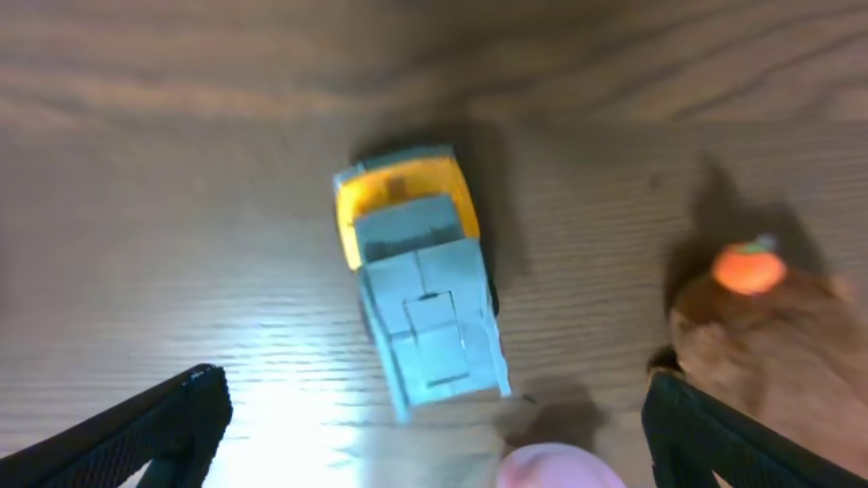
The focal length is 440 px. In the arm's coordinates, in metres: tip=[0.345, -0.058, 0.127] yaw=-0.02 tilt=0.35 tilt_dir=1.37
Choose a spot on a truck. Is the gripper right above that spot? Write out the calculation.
Truck: pixel (418, 278)
Where the gripper would land: (418, 324)
Offset right in the picture: about 0.000 m
Offset up in the picture: about 0.017 m
Picture right, in the arm's axes = (cos(yaw), sin(yaw)) = (cos(-0.02), sin(-0.02)) = (1.000, -0.020)
Picture up, in the arm's axes = (-sin(yaw), cos(yaw)) = (0.020, 1.000)
Move = offset right * picture right + offset up * picture up = 0.000 * (1.000, -0.020) + 0.017 * (0.020, 1.000) = (0.000, 0.017) m
Target = tip + move = (0.345, -0.058) + (0.000, 0.017) = (0.345, -0.041) m
Length of the move = sqrt(0.000^2 + 0.017^2) = 0.017 m
Lined up (within 0.02 m)? 0.017 < 0.02, so yes
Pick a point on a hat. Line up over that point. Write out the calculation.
Hat: pixel (556, 468)
Where the gripper would land: (418, 324)
Offset right in the picture: about 0.077 m
Offset up in the picture: about -0.095 m
Picture right, in the arm's axes = (cos(yaw), sin(yaw)) = (cos(-0.02), sin(-0.02)) = (1.000, -0.020)
Picture up, in the arm's axes = (-sin(yaw), cos(yaw)) = (0.020, 1.000)
Move = offset right * picture right + offset up * picture up = 0.077 * (1.000, -0.020) + (-0.095) * (0.020, 1.000) = (0.075, -0.097) m
Target = tip + move = (0.345, -0.058) + (0.075, -0.097) = (0.420, -0.155) m
Length of the move = sqrt(0.075^2 + (-0.097)^2) = 0.123 m
Lined up before the move (within 0.02 m)? 0.123 >= 0.02, so no
